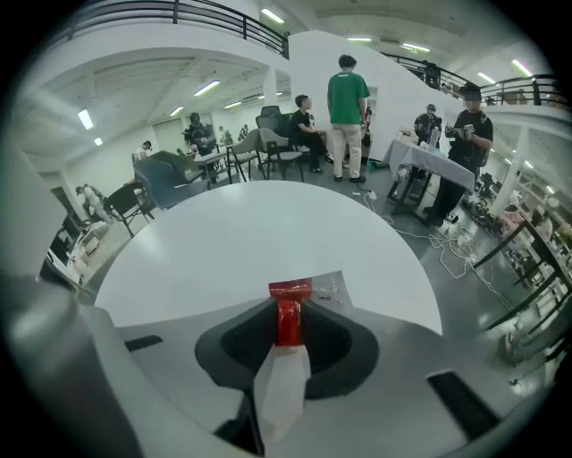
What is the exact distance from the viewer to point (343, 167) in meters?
2.763

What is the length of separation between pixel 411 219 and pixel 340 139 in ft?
4.953

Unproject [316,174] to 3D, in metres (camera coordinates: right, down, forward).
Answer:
(0.550, -1.037, 2.395)

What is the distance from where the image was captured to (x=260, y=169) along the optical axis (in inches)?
109.79

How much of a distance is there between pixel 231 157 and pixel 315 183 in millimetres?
1356

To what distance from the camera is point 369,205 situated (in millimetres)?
1607

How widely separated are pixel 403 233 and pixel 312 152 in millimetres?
1992

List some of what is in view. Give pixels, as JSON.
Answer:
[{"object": "red wrapper", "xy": [290, 309]}]

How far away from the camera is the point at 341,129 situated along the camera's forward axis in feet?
5.358

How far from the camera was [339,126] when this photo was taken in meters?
1.613

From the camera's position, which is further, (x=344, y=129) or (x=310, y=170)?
(x=310, y=170)

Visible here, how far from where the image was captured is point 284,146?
6.064 ft

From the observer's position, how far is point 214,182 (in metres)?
2.509

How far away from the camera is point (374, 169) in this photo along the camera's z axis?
9.114ft

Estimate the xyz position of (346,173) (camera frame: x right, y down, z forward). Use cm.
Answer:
(117.5, -112.4, 246.3)

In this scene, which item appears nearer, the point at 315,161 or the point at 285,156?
the point at 285,156

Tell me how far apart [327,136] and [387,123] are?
1680mm
